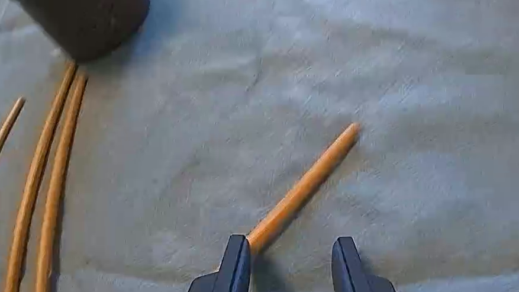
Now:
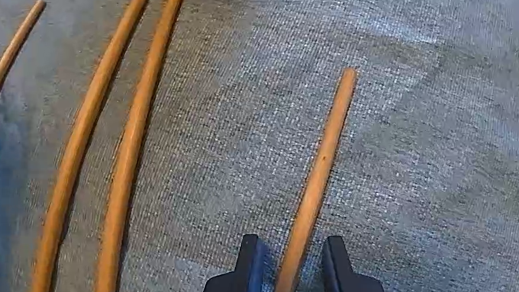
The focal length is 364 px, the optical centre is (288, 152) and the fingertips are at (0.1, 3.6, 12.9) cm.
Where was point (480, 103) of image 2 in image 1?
[302, 89]
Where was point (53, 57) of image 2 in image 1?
[10, 165]
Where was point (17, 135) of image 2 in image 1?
out of view
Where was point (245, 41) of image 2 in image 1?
[121, 110]
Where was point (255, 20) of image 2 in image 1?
[127, 93]
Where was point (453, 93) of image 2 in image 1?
[274, 91]
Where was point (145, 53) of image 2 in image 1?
[63, 141]
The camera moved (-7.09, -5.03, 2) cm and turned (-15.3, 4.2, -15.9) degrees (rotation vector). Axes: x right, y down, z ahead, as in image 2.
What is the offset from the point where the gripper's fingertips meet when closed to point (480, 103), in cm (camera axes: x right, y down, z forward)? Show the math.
Match in image 1: (302, 89)
Lens distortion: too large to triangulate
Depth ~ 13.5 cm
Right of the camera ~ 8.0 cm
Down from the camera ~ -2.0 cm
Offset = (right, down, depth) - fingertips = (8.0, -2.0, 13.5) - (0.1, 3.6, 12.9) = (7.9, -5.6, 0.6) cm
Between the fingers? no
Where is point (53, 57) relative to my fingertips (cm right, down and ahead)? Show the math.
Match in image 1: (10, 165)
Lens distortion: too large to triangulate
Depth ~ 14.7 cm
Right of the camera ~ -11.5 cm
Down from the camera ~ -4.7 cm
Offset = (right, down, depth) - fingertips = (-11.5, -4.7, 14.7) - (0.1, 3.6, 12.9) = (-11.6, -8.3, 1.8) cm
Between the fingers? no
